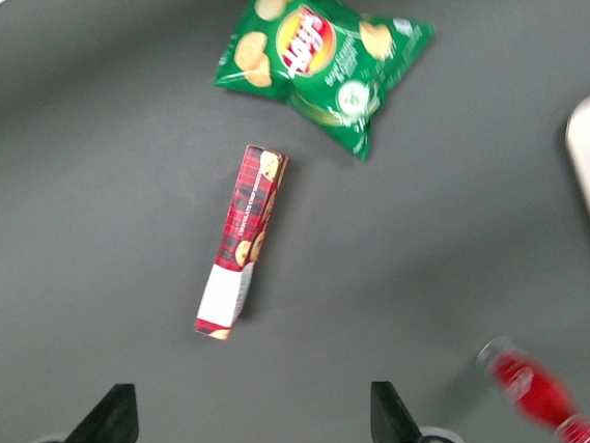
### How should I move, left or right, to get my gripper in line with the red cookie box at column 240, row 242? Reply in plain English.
Aligning the TCP with the red cookie box at column 240, row 242 requires a shift to the left.

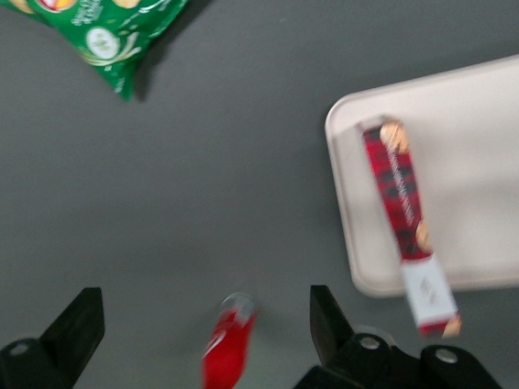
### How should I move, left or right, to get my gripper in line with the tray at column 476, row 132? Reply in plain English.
Aligning the TCP with the tray at column 476, row 132 requires a shift to the right.

